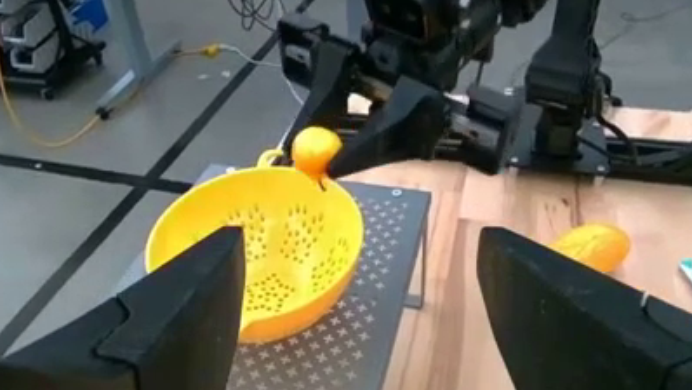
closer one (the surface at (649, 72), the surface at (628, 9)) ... The surface at (649, 72)
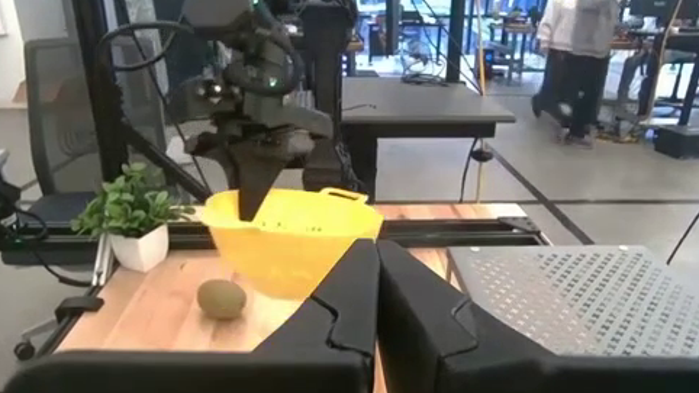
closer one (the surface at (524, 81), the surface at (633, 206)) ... The surface at (633, 206)
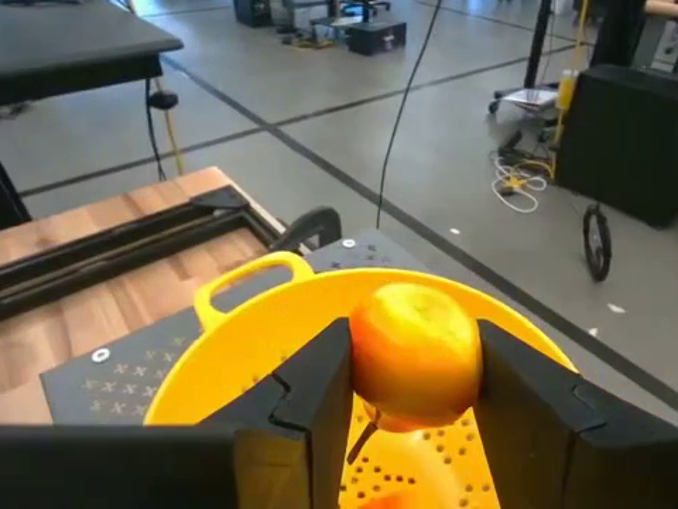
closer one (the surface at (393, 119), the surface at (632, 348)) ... The surface at (632, 348)
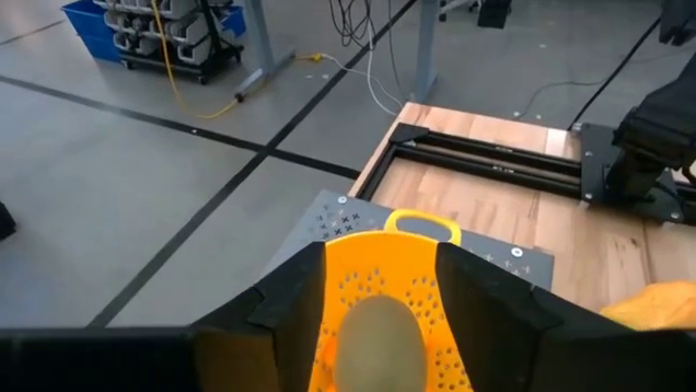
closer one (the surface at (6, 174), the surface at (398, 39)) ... The surface at (6, 174)
